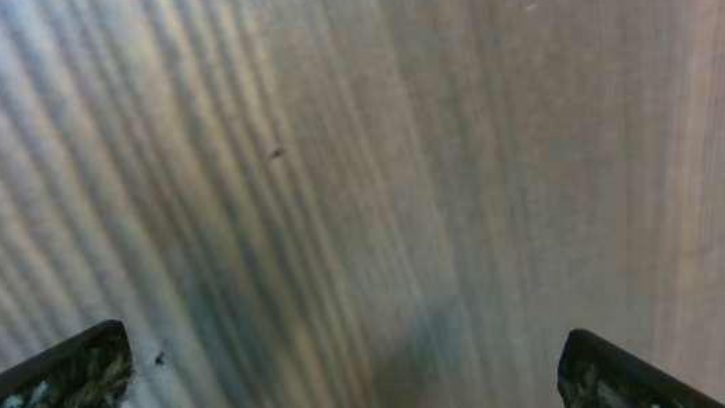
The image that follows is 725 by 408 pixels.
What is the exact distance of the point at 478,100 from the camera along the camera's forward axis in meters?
0.123

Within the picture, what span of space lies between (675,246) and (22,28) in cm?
21.5

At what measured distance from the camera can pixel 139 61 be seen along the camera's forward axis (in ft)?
0.308

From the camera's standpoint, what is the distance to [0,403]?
0.199 feet

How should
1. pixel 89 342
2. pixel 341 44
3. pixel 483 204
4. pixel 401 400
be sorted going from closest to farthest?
pixel 89 342 < pixel 341 44 < pixel 483 204 < pixel 401 400

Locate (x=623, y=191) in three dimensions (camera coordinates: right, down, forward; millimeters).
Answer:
(89, -4, 154)

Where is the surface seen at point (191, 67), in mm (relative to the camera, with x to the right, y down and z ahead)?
(-38, -30, 98)

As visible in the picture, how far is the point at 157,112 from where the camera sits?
99 mm

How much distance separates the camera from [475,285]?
5.92 inches

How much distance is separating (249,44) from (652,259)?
0.165 metres

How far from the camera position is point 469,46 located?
0.116 meters

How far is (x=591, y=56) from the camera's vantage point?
129 millimetres

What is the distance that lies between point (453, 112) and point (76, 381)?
0.103m

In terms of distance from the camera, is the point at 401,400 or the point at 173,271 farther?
the point at 401,400

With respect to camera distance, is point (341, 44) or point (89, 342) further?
point (341, 44)

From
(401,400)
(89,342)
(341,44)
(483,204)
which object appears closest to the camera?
(89,342)

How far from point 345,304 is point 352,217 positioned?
1.15 inches

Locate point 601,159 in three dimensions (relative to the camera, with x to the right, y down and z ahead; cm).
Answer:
(7.7, -1.4, 14.6)

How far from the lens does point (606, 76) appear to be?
13.3 cm

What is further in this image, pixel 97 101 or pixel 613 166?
pixel 613 166

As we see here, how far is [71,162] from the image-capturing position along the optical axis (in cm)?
9.8

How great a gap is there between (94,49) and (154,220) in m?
0.041

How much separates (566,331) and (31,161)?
0.180 m
